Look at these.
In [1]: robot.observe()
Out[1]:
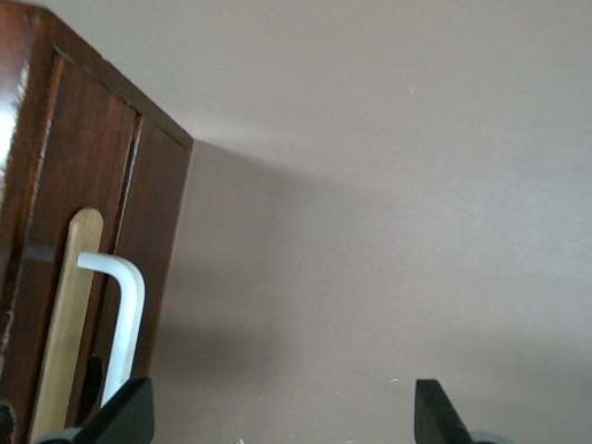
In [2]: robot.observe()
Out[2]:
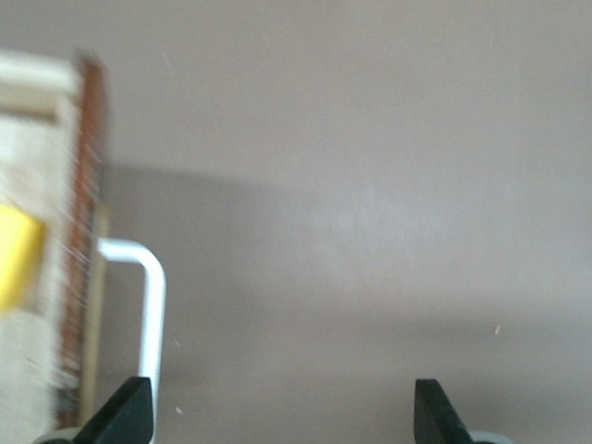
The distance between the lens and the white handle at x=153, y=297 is 36.5 centimeters.
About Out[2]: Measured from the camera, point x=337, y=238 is 40.9 centimeters away.
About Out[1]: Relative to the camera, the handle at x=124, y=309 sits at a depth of 21.1 centimeters.
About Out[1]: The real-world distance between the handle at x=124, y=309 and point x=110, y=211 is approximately 6.1 centimeters.
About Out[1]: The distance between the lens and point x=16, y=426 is 19.0 centimeters.
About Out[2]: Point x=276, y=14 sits 41.4 centimeters from the camera.
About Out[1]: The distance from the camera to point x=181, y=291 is 36.4 centimeters.
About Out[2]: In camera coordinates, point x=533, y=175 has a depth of 47.2 centimeters.
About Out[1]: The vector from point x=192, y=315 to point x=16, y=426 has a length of 17.7 centimeters.
